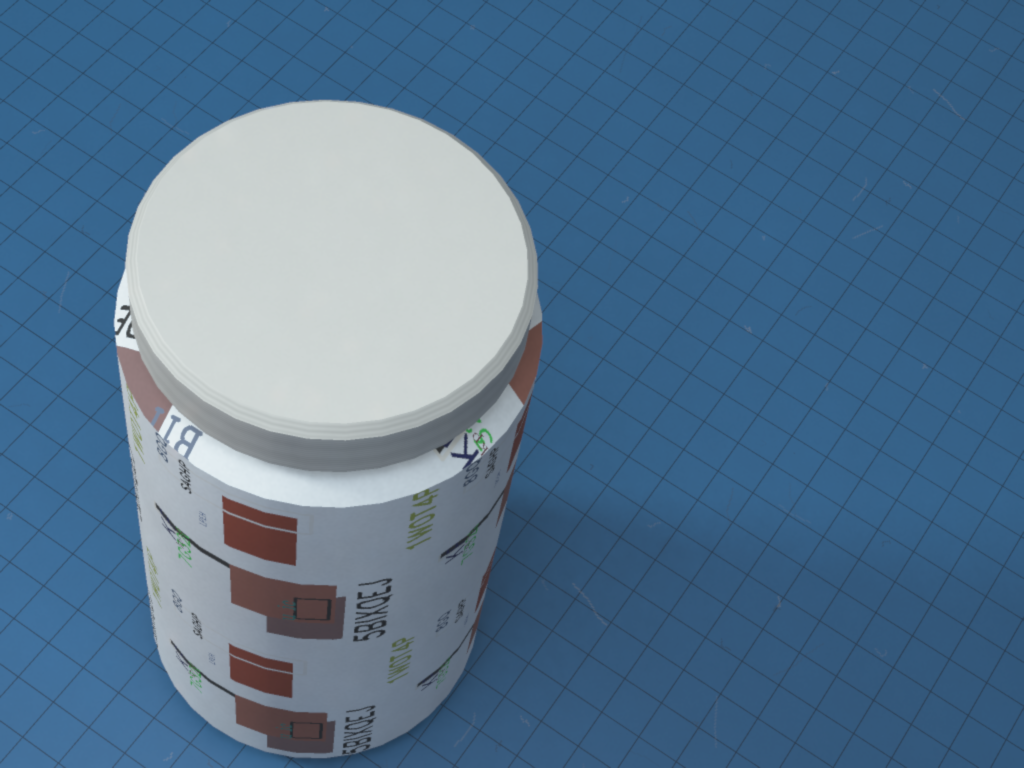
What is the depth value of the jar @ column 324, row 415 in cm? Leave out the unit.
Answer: 30.6
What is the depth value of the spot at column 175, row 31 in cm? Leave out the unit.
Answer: 53.7
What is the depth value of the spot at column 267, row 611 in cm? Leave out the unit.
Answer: 36.0
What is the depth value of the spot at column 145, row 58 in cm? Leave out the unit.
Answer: 53.1
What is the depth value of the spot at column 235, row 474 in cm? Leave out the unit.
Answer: 32.0
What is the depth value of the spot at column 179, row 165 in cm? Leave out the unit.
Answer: 32.9
